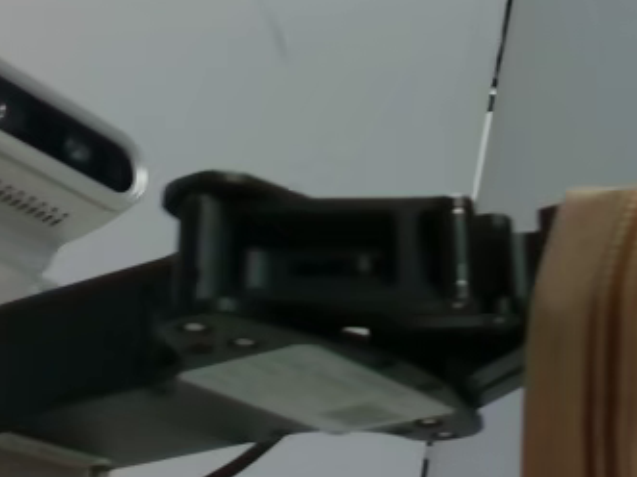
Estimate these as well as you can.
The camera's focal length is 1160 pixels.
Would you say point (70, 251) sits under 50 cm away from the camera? No.
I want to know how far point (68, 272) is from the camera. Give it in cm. Around 74.8 cm.
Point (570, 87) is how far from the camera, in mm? Around 825 mm.
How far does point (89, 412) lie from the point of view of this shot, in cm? Around 28.1 cm.
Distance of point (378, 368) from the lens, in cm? Around 24.4 cm.
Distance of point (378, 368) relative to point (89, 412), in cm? Around 7.6 cm.
